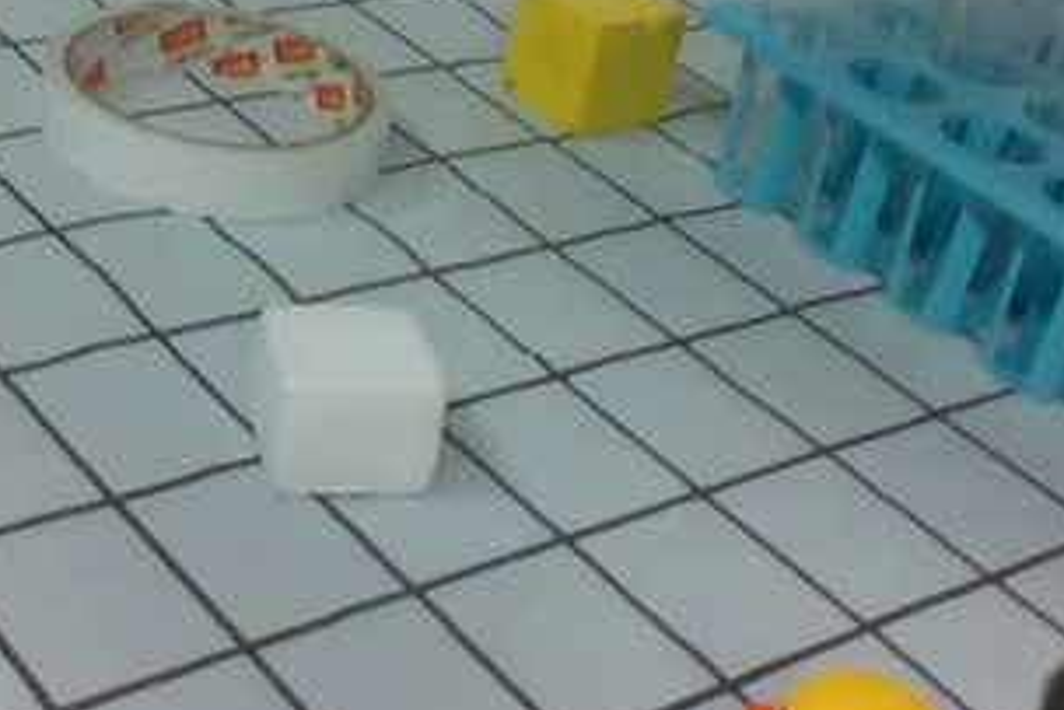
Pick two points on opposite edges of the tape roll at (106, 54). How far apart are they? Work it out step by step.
Actual size ≈ 8.9 cm
Opposite edges: (46, 91), (386, 134)
Size in pixels = √((386 − 46)² + (134 − 91)²) = 343 px
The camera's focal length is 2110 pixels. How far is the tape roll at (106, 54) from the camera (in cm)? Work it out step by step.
Depth = focal length × actual size ÷ size in pixels = 2110 × 8.9 ÷ 343 = 54.7 cm
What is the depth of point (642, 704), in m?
0.386
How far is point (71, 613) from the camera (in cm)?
38.6
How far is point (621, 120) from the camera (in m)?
0.612
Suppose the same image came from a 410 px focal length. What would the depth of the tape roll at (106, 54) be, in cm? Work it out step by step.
Depth = focal length × actual size ÷ size in pixels = 410 × 8.9 ÷ 343 = 10.6 cm
